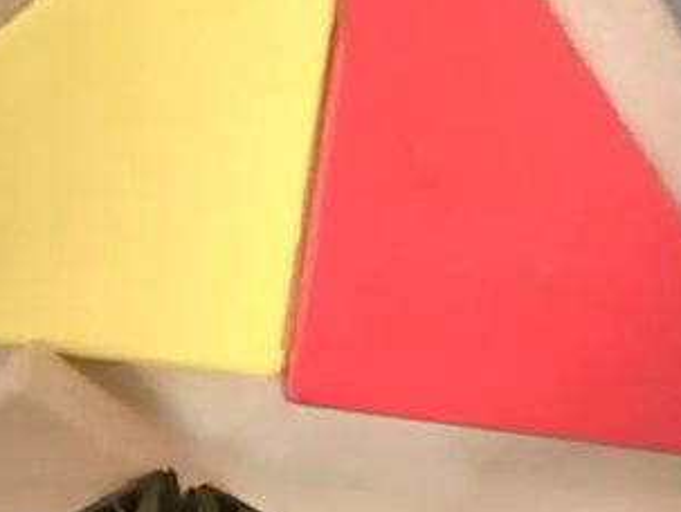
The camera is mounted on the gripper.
> How far is the red triangle at column 500, row 241 from where the picture was taken?
(A) 12.3 cm (B) 8.7 cm
A
> Taking depth into account, what's the distance between the spot at pixel column 414, row 461 and the red triangle at column 500, row 241?
(A) 1.9 cm (B) 1.2 cm (C) 3.0 cm
C
> Camera distance of the yellow triangle at column 75, row 174?
(A) 11.6 cm (B) 23.1 cm
A
> What's the depth of the spot at pixel column 203, row 416 in this frame?
(A) 2.7 cm (B) 12.7 cm (C) 5.8 cm
B
> Give me the range from the camera to the spot at pixel column 452, row 167.
(A) 20.6 cm (B) 12.1 cm (C) 7.2 cm
B
